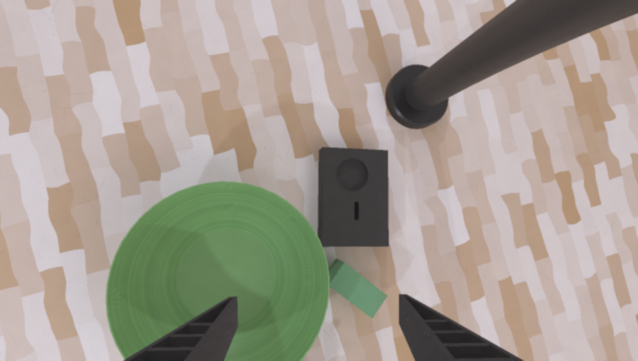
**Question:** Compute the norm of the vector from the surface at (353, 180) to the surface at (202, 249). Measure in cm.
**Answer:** 20.8 centimetres

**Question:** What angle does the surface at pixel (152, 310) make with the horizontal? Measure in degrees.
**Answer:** 52°

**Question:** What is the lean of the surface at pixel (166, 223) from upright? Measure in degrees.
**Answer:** 33°

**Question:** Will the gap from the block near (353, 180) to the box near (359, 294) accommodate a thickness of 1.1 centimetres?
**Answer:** yes

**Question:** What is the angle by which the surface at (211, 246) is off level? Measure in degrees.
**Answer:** 0°

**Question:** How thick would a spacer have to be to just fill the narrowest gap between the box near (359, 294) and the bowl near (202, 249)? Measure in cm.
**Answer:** 2.2 centimetres

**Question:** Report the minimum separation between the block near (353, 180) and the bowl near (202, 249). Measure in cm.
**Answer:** 3.2 centimetres

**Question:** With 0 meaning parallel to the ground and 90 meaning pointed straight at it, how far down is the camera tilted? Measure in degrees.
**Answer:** 77°

